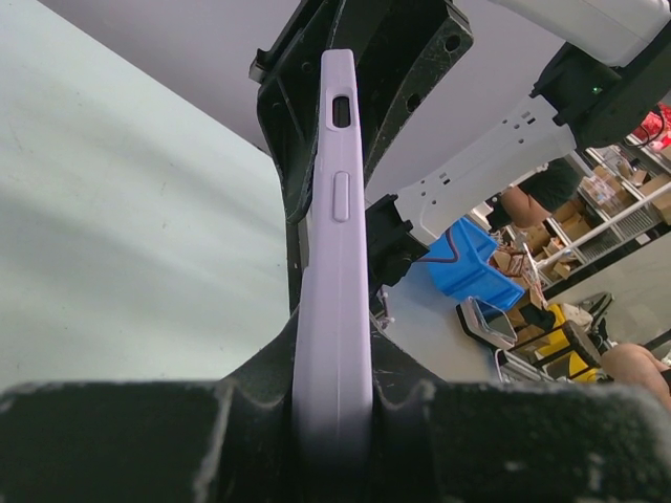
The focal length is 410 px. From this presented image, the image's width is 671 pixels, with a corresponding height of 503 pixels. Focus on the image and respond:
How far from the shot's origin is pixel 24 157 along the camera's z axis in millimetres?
350

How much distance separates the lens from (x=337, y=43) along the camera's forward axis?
19.2 cm

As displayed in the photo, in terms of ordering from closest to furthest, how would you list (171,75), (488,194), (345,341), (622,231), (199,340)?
(345,341) < (199,340) < (488,194) < (171,75) < (622,231)

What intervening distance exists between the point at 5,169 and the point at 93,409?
400 millimetres

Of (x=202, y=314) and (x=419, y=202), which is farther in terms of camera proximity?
(x=419, y=202)

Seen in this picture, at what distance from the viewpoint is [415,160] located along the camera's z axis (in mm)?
819

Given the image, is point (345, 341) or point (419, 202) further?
point (419, 202)

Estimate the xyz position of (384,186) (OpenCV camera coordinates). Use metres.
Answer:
(0.094, -0.143, 0.853)

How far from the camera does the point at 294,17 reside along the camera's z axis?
0.722 ft

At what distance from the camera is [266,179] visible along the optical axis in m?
0.637

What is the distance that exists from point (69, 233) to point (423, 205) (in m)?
0.354

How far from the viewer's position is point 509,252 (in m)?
3.862

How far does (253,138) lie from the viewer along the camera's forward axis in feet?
2.427

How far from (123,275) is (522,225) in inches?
63.81

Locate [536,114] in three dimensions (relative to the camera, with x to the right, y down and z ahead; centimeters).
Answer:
(20.6, -14.6, 42.6)

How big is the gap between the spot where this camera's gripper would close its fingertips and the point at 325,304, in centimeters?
7.0

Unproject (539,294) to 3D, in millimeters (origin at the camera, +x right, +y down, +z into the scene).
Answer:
(1813, 367, 3691)

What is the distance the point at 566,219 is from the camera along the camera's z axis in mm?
4069

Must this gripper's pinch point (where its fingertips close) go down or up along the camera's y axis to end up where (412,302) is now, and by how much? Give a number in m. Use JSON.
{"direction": "down", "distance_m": 0.069}

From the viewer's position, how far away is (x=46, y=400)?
1.34 inches

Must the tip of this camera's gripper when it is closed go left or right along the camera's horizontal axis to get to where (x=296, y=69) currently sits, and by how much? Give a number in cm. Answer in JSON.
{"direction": "left", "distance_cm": 2.1}

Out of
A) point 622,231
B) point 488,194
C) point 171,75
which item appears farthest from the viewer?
point 622,231

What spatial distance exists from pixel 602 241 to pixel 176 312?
4.343 meters

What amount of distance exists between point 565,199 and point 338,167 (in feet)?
5.674

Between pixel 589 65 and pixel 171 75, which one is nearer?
pixel 589 65

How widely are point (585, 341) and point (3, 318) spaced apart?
3151 millimetres

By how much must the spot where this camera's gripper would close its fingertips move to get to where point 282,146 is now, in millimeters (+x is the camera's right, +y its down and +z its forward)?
(-29, -77, 75)
